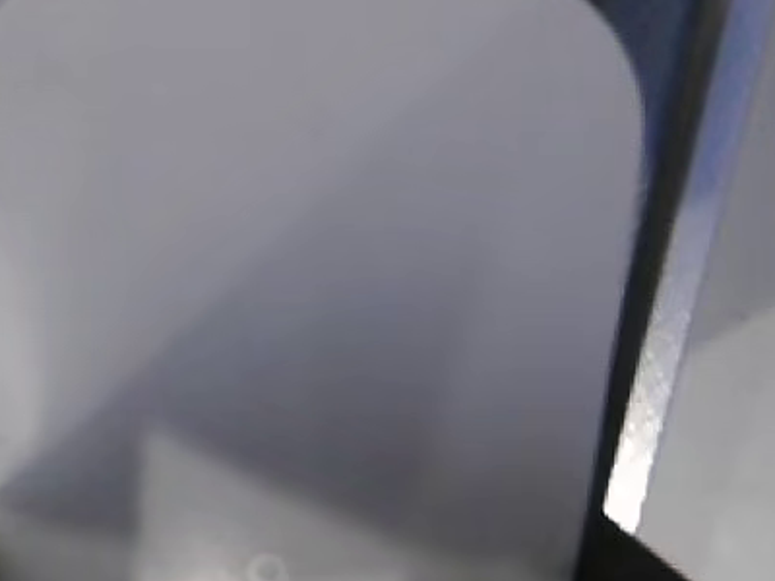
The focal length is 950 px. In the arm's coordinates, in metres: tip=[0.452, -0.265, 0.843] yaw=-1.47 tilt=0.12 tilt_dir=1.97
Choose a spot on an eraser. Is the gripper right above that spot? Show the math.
Eraser: pixel (293, 394)
Spot straight below the gripper: (268, 536)
Gap right in the picture ≈ 0.004 m
Gap up in the picture ≈ 0.032 m
Picture right, in the arm's axes = (cos(yaw), sin(yaw)) = (cos(-1.47), sin(-1.47)) = (0.101, -0.995)
Picture up, in the arm's axes = (-sin(yaw), cos(yaw)) = (0.995, 0.101)
Move = gap right × picture right + gap up × picture up = 0.004 × (0.101, -0.995) + 0.032 × (0.995, 0.101) = (0.032, -0.001) m
Target = tip + move = (0.452, -0.265) + (0.032, -0.001) = (0.484, -0.266) m
Distance to move = √(0.032² + (-0.001)²) = 0.032 m
Lined up (within 0.02 m)? 0.032 ≥ 0.02, so no
